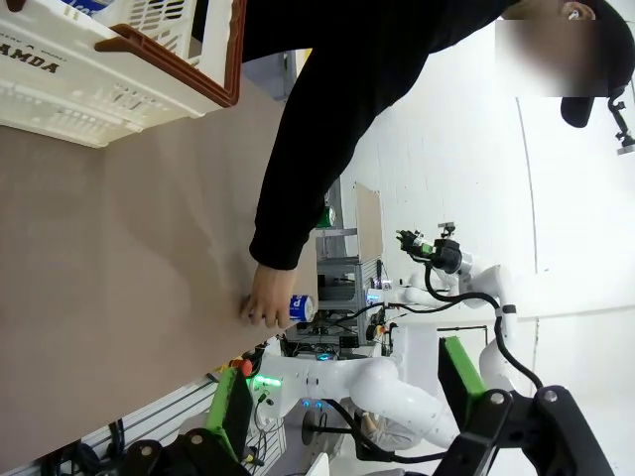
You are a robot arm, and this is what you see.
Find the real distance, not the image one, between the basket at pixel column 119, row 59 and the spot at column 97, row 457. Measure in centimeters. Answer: 59.3 cm
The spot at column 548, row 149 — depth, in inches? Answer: 145.3 in
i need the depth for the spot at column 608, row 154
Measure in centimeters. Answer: 330.6 cm
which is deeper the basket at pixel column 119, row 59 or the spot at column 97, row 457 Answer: The spot at column 97, row 457
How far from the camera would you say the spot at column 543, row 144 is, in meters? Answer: 3.714 m
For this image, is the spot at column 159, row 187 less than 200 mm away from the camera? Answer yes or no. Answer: No
